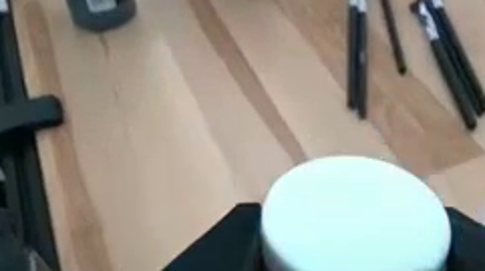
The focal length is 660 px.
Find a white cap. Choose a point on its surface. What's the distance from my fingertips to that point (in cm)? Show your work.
Where the fingertips would meet: pixel (349, 233), depth ≈ 10.9 cm
White cap: pixel (353, 215), depth ≈ 9.6 cm
Forward = object depth - fingertip depth = 9.6 - 10.9 = -1.3 cm
Right of the fingertips ≈ -0.1 cm
Down from the fingertips ≈ -0.5 cm
Distance = √(forward² + right² + down²) = √((-1.3)² + (-0.1)² + (-0.5)²) = 1.4 cm
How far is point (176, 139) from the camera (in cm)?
38.9
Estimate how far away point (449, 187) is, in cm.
34.6
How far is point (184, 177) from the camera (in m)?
0.366
